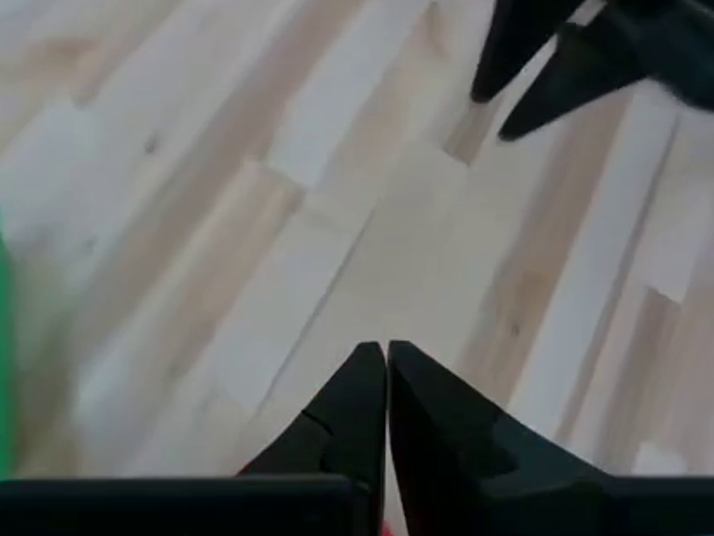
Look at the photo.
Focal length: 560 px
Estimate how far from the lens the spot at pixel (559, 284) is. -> 38.6 cm from the camera.
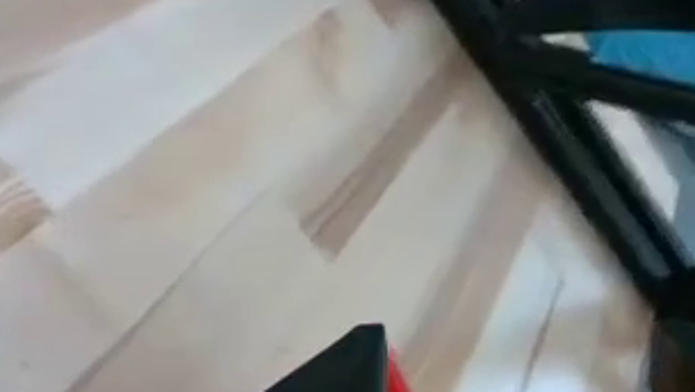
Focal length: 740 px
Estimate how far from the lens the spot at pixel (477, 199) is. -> 43.1 cm from the camera.
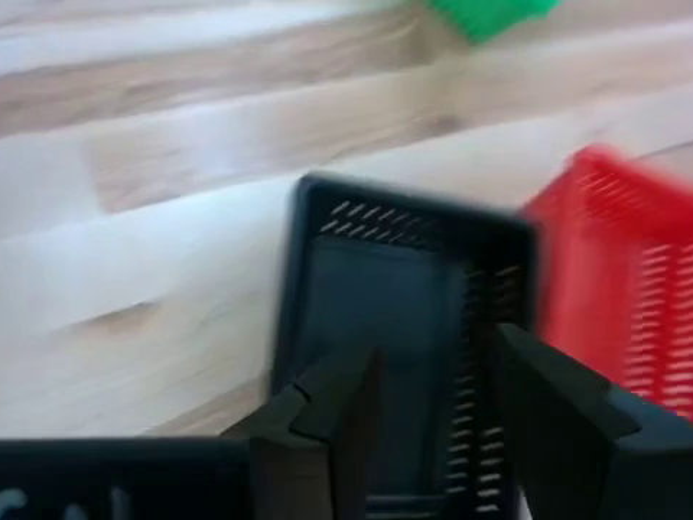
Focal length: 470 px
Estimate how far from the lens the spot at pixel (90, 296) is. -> 22.4 cm from the camera.
